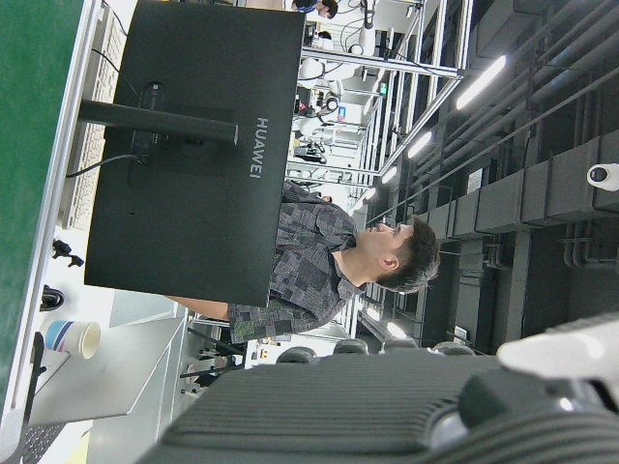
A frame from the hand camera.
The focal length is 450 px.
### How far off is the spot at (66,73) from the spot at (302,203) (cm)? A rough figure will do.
~88 cm.

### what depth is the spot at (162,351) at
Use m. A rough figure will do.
~0.98 m.

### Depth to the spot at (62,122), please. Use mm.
~404 mm.

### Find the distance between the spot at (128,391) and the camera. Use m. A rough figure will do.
~0.85 m.

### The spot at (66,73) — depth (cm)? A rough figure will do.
~37 cm.

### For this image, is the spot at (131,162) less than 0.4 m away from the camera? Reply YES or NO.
NO.

